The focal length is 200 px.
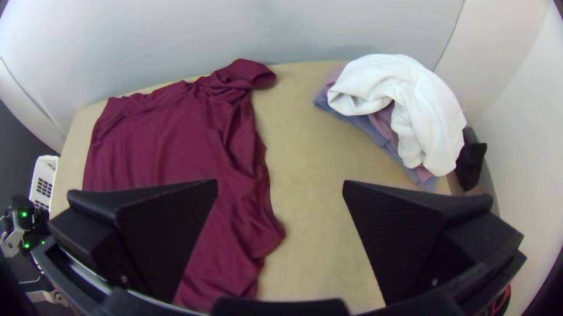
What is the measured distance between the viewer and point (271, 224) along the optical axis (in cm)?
30.1

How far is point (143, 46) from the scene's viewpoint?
1.378 feet

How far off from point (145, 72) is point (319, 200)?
0.592 meters

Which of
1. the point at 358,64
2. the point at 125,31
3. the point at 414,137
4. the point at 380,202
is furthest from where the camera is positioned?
the point at 125,31

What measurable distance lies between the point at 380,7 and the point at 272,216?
554mm

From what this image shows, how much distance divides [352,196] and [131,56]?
63.6cm

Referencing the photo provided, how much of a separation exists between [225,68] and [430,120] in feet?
1.501

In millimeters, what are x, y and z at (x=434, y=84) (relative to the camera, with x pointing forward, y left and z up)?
(257, -255, 83)

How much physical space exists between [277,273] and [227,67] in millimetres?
466

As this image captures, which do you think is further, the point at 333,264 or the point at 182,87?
the point at 182,87

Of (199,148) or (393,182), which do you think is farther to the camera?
(199,148)

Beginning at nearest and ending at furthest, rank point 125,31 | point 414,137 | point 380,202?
point 380,202 < point 414,137 < point 125,31

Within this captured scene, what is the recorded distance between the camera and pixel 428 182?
0.286m

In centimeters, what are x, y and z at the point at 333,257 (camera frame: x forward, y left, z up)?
(27.1, -8.2, -19.8)

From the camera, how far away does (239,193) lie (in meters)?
0.320

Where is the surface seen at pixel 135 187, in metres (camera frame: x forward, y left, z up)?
(0.339, 0.315, -0.115)

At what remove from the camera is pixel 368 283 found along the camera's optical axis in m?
0.240

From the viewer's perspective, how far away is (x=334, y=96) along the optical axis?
311 mm

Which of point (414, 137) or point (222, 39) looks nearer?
point (414, 137)

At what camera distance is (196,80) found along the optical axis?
1.572ft

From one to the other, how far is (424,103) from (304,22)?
0.349 metres

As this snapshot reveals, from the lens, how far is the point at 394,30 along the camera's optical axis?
0.466 meters

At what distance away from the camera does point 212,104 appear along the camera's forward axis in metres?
0.427
